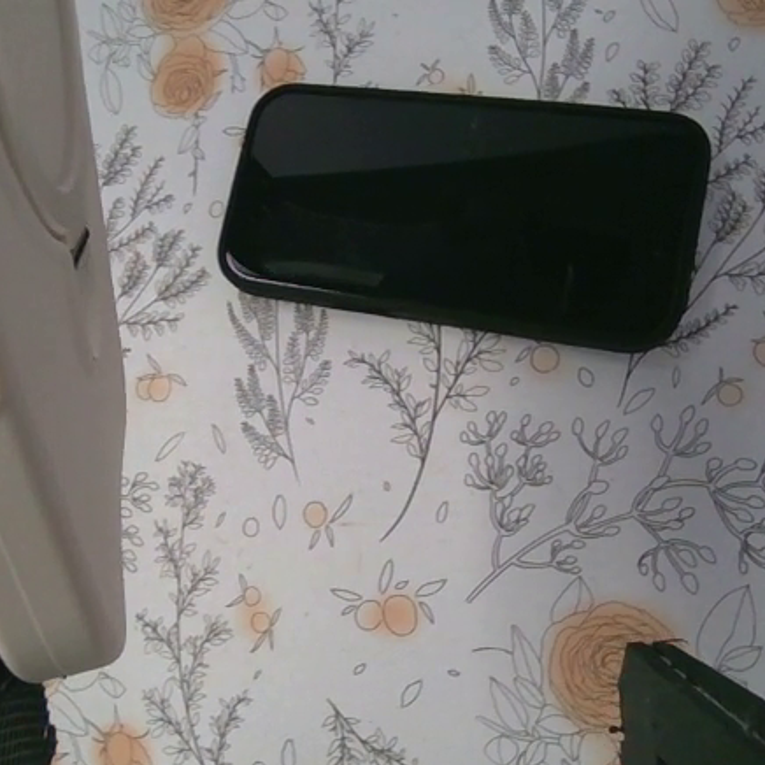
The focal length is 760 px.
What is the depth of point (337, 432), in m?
0.25
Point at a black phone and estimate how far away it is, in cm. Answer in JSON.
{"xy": [465, 214], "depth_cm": 24.2}
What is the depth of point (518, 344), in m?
0.24
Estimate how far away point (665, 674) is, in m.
0.08
